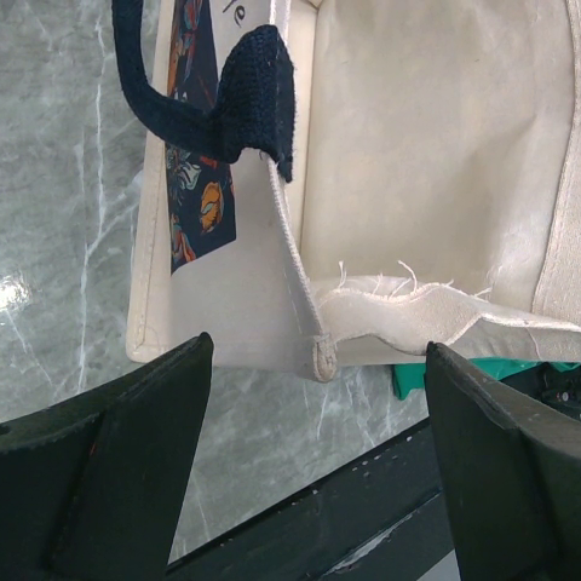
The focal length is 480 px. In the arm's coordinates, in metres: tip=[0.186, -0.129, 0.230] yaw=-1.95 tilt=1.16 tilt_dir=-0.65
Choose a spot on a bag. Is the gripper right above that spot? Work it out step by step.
Bag: at (447, 211)
Going straight down, the gripper lands at: (317, 349)
Error right in the picture: about 0.126 m
Error up in the picture: about 0.095 m
Picture right, in the arm's axes = (cos(yaw), sin(yaw)) = (cos(-1.95), sin(-1.95)) = (-0.370, -0.929)
Picture up, in the arm's axes = (-sin(yaw), cos(yaw)) = (0.929, -0.370)
Move = error right * picture right + error up * picture up = 0.126 * (-0.370, -0.929) + 0.095 * (0.929, -0.370) = (0.042, -0.152) m
Goal = tip + move = (0.186, -0.129) + (0.042, -0.152) = (0.228, -0.281) m
Distance to move = sqrt(0.042^2 + (-0.152)^2) = 0.158 m
Lined up (within 0.02 m)? 0.158 >= 0.02, so no
